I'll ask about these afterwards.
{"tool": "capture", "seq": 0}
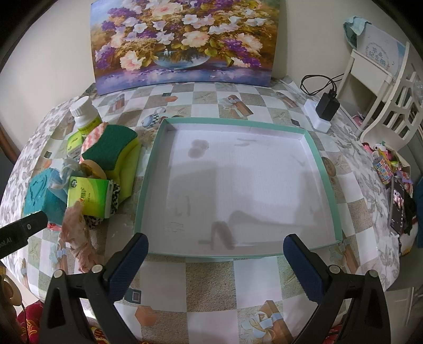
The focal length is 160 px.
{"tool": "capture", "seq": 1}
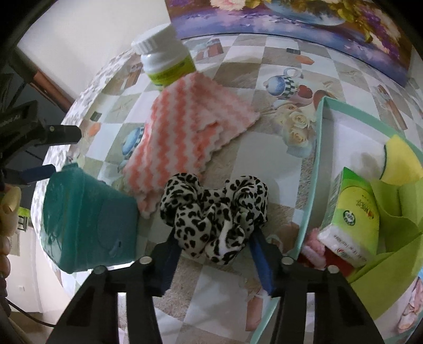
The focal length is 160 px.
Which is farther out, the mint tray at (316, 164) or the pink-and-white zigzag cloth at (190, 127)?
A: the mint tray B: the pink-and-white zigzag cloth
B: the pink-and-white zigzag cloth
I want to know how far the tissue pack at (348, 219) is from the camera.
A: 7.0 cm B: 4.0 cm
A: 7.0 cm
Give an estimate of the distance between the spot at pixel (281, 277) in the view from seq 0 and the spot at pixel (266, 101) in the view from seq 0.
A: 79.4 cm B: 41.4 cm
B: 41.4 cm
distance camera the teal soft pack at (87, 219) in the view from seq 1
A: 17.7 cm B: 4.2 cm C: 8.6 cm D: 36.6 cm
C: 8.6 cm
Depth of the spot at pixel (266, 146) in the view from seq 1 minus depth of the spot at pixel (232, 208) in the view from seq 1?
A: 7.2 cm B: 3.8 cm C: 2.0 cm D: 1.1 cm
B: 3.8 cm
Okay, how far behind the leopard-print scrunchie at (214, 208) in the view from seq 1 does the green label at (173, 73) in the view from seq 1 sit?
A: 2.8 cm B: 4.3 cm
B: 4.3 cm
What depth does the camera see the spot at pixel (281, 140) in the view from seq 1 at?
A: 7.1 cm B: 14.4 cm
B: 14.4 cm
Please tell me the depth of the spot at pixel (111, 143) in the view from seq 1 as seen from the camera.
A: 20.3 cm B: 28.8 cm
A: 20.3 cm
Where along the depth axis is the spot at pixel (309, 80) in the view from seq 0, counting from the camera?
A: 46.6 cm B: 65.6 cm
A: 46.6 cm
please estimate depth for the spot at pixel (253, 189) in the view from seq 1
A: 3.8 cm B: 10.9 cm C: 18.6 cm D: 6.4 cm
B: 10.9 cm
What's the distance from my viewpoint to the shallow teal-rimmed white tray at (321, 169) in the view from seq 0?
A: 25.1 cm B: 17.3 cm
A: 25.1 cm
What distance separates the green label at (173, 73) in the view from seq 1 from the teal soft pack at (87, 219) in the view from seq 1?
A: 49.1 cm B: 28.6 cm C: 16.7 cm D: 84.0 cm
C: 16.7 cm
